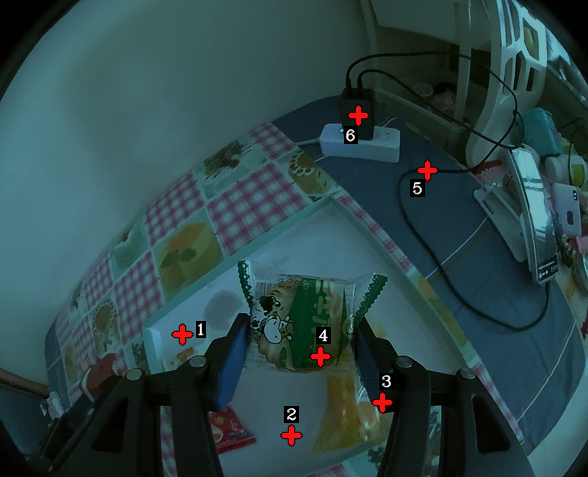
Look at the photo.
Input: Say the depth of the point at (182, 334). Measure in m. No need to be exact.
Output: ~0.24 m
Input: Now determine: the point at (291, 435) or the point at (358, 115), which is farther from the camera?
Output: the point at (358, 115)
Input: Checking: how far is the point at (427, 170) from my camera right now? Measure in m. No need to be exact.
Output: ~0.25 m
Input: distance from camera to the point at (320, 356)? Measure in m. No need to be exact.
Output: ~0.09 m
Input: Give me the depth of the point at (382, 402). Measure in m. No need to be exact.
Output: ~0.06 m
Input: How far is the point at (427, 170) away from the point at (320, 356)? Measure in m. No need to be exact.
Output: ~0.28 m
